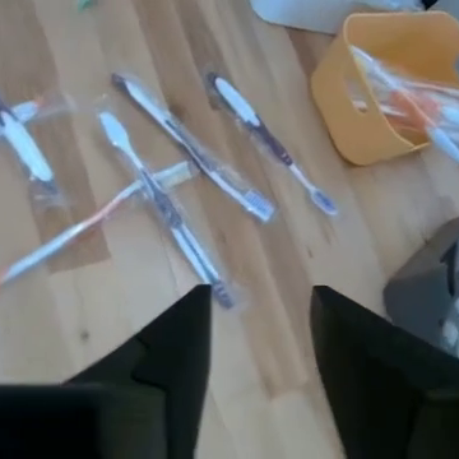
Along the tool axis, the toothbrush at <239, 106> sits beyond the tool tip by 32 centimeters.
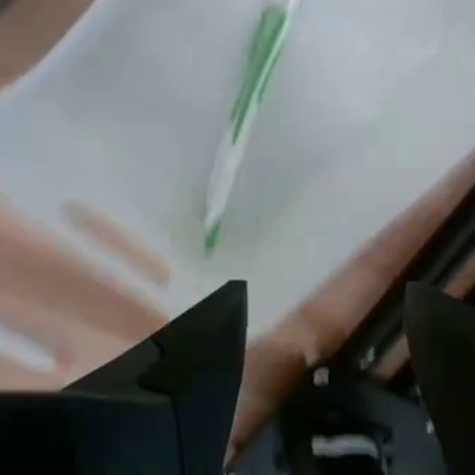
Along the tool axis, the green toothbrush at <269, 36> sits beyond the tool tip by 14 centimeters.
